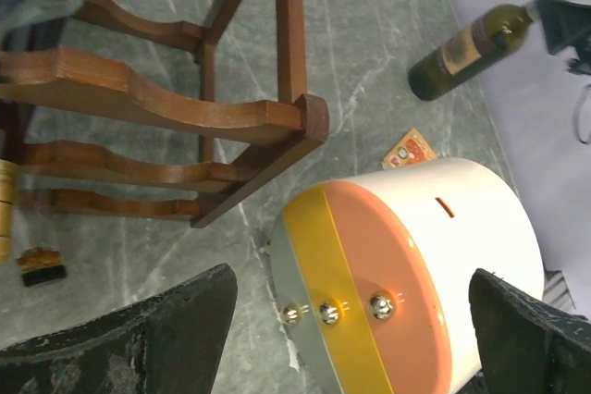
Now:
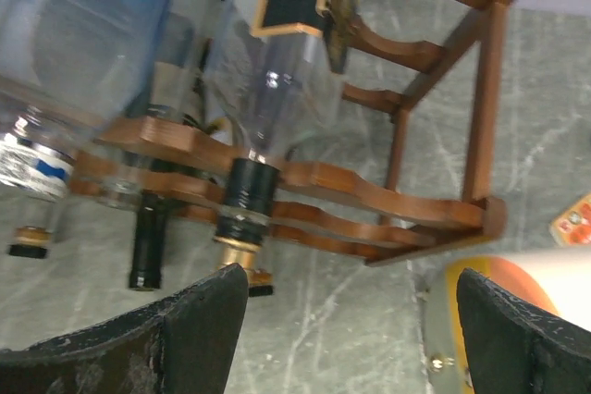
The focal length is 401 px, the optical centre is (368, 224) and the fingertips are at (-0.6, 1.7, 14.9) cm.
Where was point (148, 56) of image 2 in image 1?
out of view
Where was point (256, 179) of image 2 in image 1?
out of view
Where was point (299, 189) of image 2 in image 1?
[42, 92]
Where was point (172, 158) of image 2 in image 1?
out of view
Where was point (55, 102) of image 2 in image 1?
out of view
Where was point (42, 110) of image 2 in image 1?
out of view
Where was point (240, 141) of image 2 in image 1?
out of view
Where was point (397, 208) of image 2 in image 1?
[199, 119]
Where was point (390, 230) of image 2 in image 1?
[207, 168]
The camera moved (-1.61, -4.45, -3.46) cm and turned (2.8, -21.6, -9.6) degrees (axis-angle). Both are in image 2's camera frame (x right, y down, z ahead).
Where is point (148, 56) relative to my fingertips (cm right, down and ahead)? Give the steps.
Same point in image 1: out of view, so can't triangulate
Estimated depth ~ 20.6 cm
Right of the camera = (x - centre x) * depth / focal length = (148 - 368) * 20.6 / 401 = -11.3 cm
Down from the camera = (y - centre y) * depth / focal length = (56 - 224) * 20.6 / 401 = -8.6 cm
From the fingertips = (right, down, depth) - fingertips = (-11.3, -8.6, 20.6) - (-0.6, 1.7, 14.9) = (-10.7, -10.3, 5.7) cm
Between the fingers? no
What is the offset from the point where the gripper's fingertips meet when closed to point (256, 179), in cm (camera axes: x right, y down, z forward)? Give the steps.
Same point in image 1: out of view, so can't triangulate
Estimated depth ~ 22.9 cm
Right of the camera = (x - centre x) * depth / focal length = (256 - 368) * 22.9 / 401 = -6.4 cm
Down from the camera = (y - centre y) * depth / focal length = (179 - 224) * 22.9 / 401 = -2.6 cm
From the fingertips = (right, down, depth) - fingertips = (-6.4, -2.6, 22.9) - (-0.6, 1.7, 14.9) = (-5.8, -4.3, 8.0) cm
Between the fingers? no
